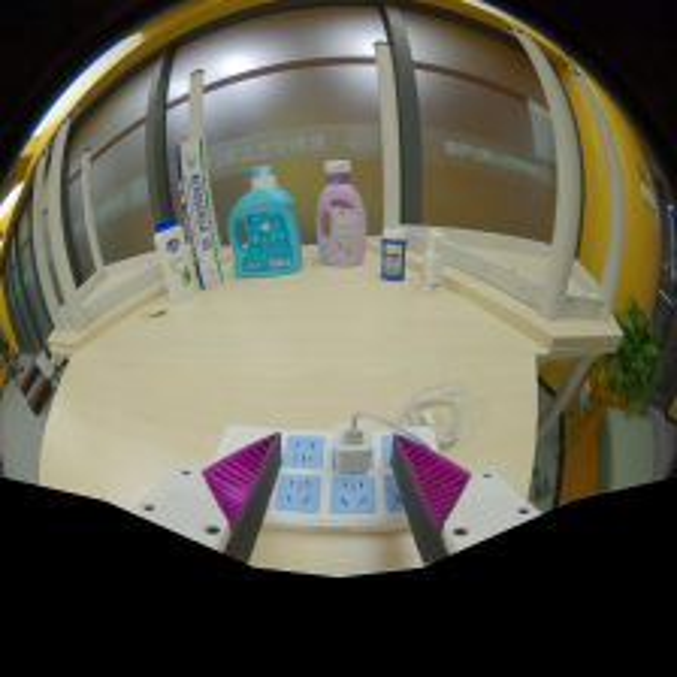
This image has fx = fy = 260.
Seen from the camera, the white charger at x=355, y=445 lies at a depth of eighteen centimetres.
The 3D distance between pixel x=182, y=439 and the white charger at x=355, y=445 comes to twenty-one centimetres.
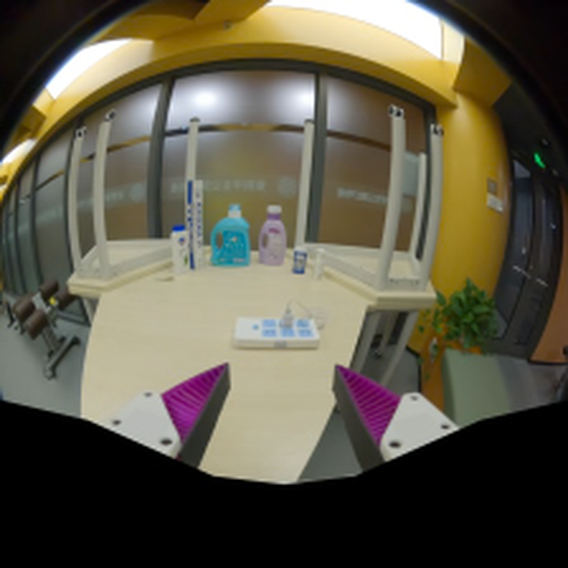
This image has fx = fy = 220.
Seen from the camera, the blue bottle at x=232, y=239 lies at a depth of ninety-five centimetres.
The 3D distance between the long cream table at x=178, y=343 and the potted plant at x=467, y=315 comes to one hundred thirty-four centimetres.
